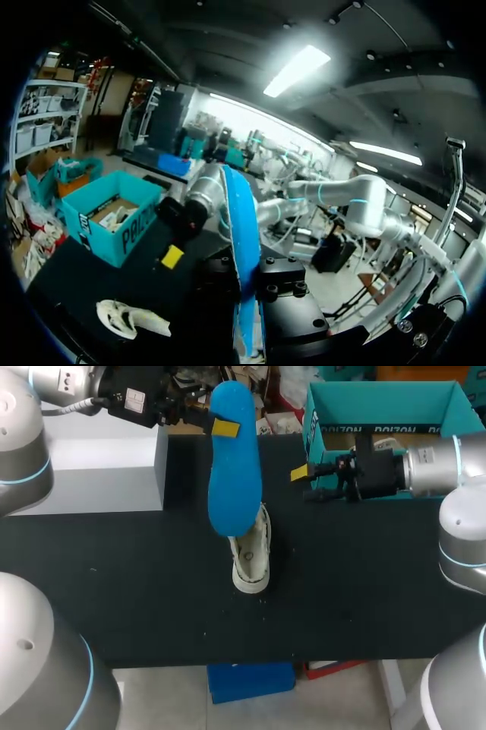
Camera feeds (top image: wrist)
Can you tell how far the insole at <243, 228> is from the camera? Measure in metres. 0.079m
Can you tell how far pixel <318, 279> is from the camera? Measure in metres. 1.765m
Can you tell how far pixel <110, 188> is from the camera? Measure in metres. 0.571m
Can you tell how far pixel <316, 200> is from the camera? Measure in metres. 0.560m
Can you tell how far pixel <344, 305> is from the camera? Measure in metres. 0.968m
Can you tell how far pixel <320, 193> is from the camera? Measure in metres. 0.530m
